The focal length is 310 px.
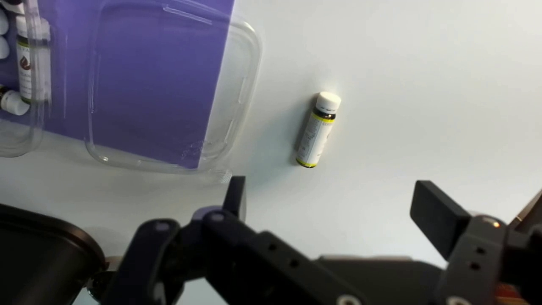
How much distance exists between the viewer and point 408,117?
322mm

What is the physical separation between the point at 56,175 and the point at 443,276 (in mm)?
410

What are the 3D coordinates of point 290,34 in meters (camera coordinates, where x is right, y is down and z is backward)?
(0.016, -0.107, -0.277)

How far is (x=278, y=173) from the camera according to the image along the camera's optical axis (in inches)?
14.28

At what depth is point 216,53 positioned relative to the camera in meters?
0.286

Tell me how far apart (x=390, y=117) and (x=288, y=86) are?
11.2 centimetres

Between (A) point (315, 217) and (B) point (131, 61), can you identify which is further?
(A) point (315, 217)

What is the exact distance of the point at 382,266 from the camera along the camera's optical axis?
0.094 metres

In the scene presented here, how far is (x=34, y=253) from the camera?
1.225 feet

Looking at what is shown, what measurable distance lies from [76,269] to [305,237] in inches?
11.77

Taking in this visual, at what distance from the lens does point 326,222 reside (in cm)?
40.6

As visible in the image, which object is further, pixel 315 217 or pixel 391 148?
pixel 315 217

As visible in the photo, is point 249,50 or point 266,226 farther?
point 266,226

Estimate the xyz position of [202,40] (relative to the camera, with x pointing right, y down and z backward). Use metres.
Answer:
(-0.064, -0.102, -0.280)

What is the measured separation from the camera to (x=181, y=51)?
0.285 meters

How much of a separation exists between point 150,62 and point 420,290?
0.936ft

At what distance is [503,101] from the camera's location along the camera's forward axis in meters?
0.313

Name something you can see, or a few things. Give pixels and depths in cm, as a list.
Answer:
- small bottle [316,131]: 31.3 cm
